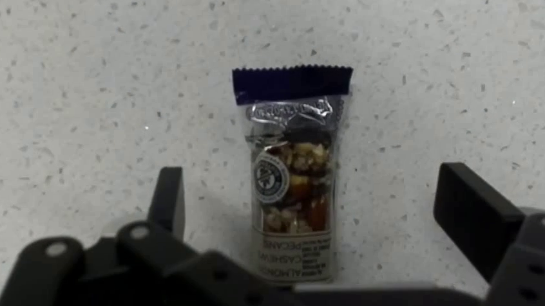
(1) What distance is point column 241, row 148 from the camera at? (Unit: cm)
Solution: I'd estimate 20.3 cm.
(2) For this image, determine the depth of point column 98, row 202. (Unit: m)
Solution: 0.204 m, roughly.
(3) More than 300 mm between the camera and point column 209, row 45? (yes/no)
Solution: no
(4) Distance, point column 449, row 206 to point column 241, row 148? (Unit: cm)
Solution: 8.4 cm or so.
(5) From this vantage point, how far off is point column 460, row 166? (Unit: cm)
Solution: I'd say 15.8 cm.
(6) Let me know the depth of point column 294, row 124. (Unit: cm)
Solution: Estimated at 18.8 cm.
